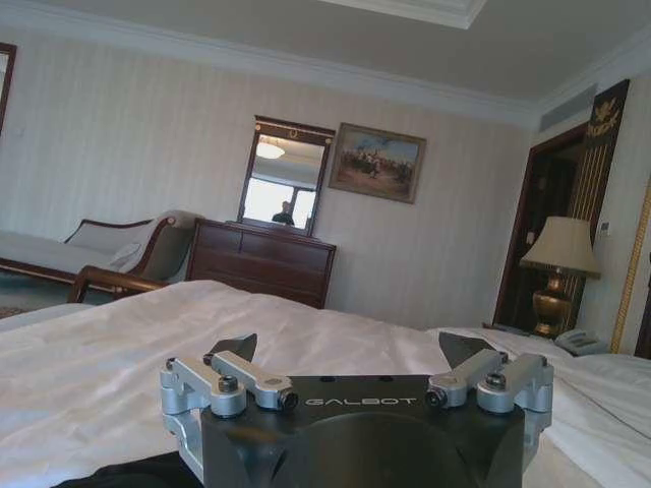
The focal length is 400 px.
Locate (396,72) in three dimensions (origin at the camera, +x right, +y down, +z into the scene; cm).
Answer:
(60.0, -153.4, 347.2)

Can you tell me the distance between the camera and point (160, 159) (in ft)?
11.826

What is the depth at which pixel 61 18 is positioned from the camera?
3570 millimetres

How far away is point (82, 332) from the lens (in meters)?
0.795

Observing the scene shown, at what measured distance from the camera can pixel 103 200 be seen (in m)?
3.610

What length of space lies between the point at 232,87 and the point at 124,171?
123.0 cm

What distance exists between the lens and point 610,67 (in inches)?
103.29

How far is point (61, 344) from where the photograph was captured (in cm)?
72.0

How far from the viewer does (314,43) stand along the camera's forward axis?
127.55 inches

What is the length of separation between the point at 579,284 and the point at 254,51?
3163 millimetres

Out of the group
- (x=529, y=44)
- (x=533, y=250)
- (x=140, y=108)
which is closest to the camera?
(x=533, y=250)

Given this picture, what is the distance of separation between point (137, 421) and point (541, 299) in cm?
238.2

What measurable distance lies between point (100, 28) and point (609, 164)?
419.9 centimetres

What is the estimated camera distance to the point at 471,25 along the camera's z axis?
2601 mm

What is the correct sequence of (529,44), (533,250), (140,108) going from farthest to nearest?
(140,108), (529,44), (533,250)

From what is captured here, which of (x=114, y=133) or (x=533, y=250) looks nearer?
(x=533, y=250)

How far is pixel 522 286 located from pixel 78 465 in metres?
3.512

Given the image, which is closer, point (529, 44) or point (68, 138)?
point (529, 44)

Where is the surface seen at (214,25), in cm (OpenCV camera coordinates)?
(-92.8, -183.6, 327.4)

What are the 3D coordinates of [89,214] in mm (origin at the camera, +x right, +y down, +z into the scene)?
(-2156, -319, 3610)

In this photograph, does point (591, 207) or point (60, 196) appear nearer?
point (591, 207)

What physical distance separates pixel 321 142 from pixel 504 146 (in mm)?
1644

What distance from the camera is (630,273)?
2071 millimetres
